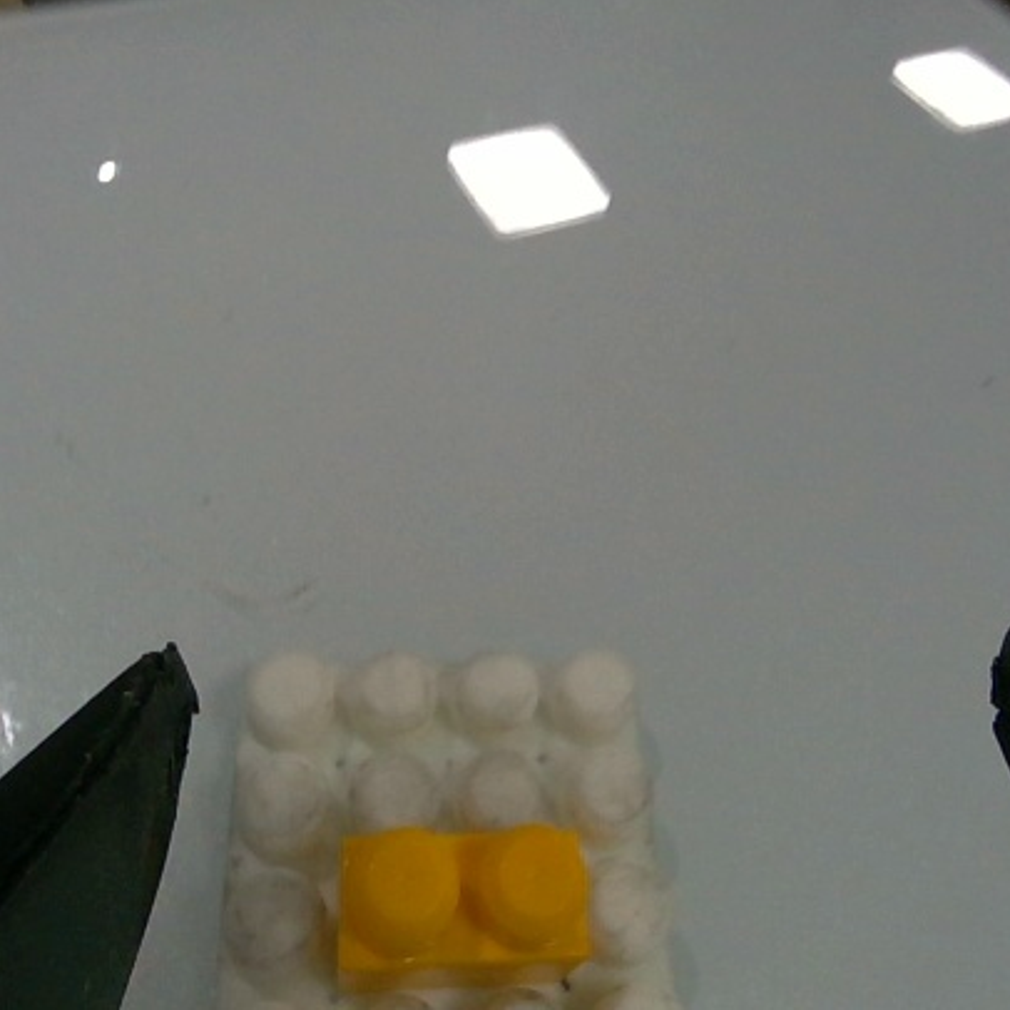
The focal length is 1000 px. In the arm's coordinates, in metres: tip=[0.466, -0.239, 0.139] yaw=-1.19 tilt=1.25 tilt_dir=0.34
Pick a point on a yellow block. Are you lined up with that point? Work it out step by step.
Yellow block: pixel (478, 909)
Going straight down, the gripper lands at: (403, 994)
Error right in the picture ≈ 0.016 m
Error up in the picture ≈ 0.016 m
Picture right, in the arm's axes = (cos(yaw), sin(yaw)) = (cos(-1.19), sin(-1.19)) = (0.372, -0.928)
Picture up, in the arm's axes = (-sin(yaw), cos(yaw)) = (0.928, 0.372)
Move = error right × picture right + error up × picture up = 0.016 × (0.372, -0.928) + 0.016 × (0.928, 0.372) = (0.021, -0.009) m
Goal = tip + move = (0.466, -0.239) + (0.021, -0.009) = (0.487, -0.248) m
Distance to move = √(0.021² + (-0.009)²) = 0.023 m
Lined up (within 0.02 m)? 0.023 ≥ 0.02, so no
